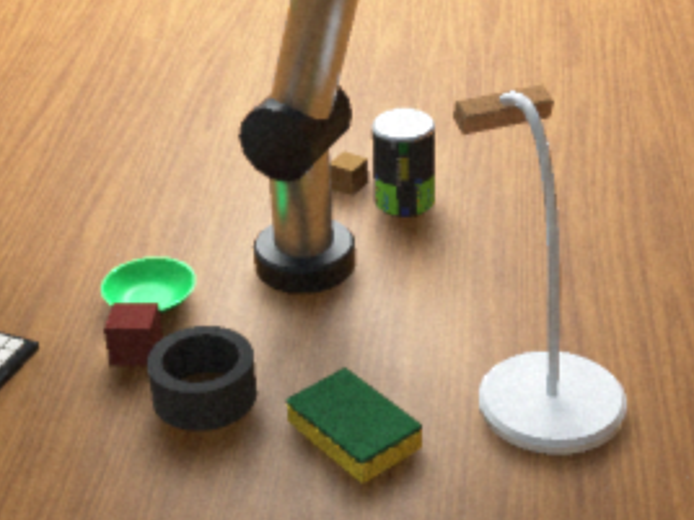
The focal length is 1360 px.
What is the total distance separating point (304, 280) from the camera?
148.5 cm

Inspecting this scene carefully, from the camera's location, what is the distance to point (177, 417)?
51.81 inches

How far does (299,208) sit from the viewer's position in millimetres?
1462

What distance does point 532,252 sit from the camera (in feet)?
5.091

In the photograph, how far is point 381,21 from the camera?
2.092 meters

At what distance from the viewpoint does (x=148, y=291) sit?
1509 millimetres

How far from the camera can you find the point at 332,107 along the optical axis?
4.651ft

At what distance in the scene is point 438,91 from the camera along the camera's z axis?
1889 mm

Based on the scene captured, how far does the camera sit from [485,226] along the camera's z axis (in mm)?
1600
